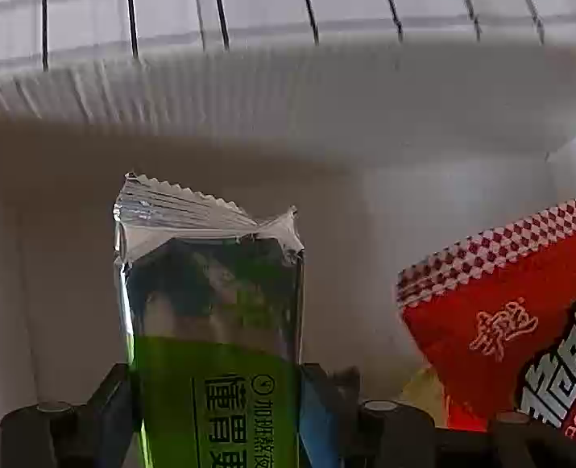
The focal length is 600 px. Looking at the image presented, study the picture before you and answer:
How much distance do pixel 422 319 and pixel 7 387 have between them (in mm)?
156

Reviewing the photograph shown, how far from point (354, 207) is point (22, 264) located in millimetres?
156

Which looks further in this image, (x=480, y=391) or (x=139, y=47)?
(x=139, y=47)

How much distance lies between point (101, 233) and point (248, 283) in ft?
0.54

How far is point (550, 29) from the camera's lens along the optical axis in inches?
12.99

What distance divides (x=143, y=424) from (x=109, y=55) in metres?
0.22

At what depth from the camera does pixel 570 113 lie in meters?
0.25

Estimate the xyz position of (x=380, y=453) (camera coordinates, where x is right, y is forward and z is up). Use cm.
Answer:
(1.4, 8.5, -3.2)

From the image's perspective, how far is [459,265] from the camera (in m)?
0.15

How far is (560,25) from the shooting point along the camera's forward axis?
33.2cm

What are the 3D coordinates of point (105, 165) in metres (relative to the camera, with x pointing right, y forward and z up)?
(-0.072, 0.231, 0.027)

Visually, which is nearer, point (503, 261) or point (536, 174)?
point (503, 261)

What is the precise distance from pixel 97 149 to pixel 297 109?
2.99 inches

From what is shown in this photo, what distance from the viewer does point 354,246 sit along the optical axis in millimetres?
280

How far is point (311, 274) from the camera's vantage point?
0.28m

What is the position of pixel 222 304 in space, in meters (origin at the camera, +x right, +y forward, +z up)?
(-0.013, 0.120, -0.014)

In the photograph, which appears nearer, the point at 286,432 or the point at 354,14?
the point at 286,432

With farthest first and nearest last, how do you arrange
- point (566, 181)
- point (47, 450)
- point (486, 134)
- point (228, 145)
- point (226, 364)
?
point (566, 181)
point (486, 134)
point (228, 145)
point (226, 364)
point (47, 450)

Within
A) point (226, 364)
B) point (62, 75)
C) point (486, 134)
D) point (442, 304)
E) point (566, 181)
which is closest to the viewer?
point (226, 364)

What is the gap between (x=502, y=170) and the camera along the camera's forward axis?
299mm

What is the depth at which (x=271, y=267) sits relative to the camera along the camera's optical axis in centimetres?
12.3

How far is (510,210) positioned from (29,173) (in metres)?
0.23

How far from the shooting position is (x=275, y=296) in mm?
123
